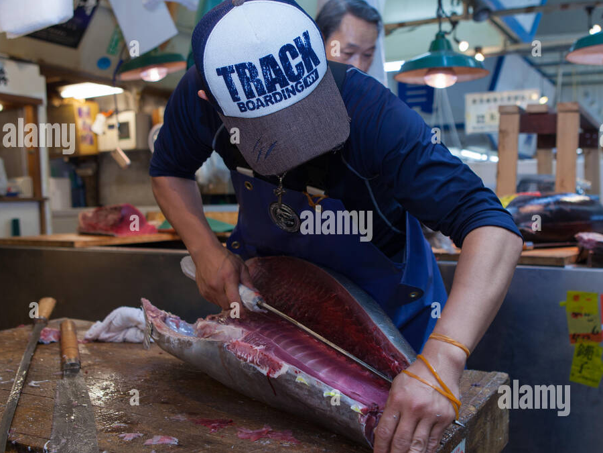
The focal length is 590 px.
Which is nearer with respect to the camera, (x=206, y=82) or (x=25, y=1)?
(x=206, y=82)

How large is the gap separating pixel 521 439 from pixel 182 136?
1.97m

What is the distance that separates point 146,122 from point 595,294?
22.7 ft

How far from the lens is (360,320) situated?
1.43m

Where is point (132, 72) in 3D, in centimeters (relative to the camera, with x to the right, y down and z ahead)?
(-134, -122, 484)

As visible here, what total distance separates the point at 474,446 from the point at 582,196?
2.29 metres

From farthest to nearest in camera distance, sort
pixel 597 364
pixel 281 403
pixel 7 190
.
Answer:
pixel 7 190
pixel 597 364
pixel 281 403

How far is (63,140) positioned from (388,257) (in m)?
8.00

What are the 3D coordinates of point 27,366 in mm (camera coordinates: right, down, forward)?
(-774, 397, 1708)

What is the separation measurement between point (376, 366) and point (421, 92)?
892 cm

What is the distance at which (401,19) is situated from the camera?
976 cm

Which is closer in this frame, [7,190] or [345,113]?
[345,113]

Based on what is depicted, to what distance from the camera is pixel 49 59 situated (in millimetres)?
7012

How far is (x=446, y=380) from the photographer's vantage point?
1.06 metres

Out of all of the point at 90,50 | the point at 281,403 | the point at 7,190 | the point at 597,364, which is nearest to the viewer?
the point at 281,403

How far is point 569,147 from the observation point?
3809mm

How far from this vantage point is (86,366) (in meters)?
1.80

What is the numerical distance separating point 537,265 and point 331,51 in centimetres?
131

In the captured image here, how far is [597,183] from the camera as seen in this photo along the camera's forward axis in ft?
16.8

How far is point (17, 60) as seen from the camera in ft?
21.1

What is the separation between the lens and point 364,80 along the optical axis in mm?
1489

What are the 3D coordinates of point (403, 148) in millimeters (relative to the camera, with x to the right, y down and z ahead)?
(231, -176, 1342)

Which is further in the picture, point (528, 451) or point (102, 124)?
point (102, 124)
